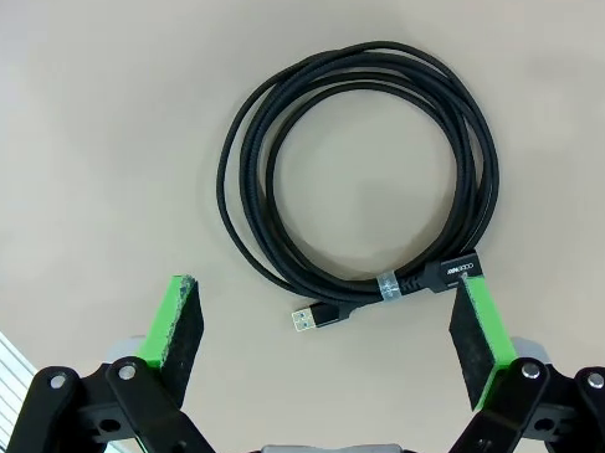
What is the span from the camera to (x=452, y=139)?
245 mm

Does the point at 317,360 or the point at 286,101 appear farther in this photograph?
the point at 317,360

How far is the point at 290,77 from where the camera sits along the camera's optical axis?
24.6cm

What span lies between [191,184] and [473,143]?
172 millimetres

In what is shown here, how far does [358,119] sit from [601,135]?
16.2 centimetres

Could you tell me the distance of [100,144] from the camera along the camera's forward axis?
272 millimetres

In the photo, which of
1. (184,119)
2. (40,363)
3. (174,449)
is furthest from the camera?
(40,363)

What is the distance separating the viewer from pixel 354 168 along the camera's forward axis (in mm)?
260

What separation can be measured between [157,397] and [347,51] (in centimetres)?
20.7

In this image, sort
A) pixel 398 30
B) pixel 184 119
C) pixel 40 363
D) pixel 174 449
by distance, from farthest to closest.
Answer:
pixel 40 363 → pixel 184 119 → pixel 398 30 → pixel 174 449

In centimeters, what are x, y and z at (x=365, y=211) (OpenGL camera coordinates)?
(3.7, 0.9, -26.3)

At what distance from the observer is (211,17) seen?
0.829ft

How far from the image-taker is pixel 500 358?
0.10m

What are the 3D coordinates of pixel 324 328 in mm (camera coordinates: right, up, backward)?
(14, -64, -277)

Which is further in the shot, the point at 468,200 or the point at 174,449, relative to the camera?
the point at 468,200

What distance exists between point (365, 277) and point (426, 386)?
8.8 centimetres

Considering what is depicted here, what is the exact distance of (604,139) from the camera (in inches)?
9.48

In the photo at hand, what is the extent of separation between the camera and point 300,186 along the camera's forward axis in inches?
10.41

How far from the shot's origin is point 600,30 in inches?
9.02

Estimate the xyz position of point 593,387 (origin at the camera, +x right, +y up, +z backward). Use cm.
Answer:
(6.9, -3.9, -8.7)

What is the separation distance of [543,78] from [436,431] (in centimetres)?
24.5

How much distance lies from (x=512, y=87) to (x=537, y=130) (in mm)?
31
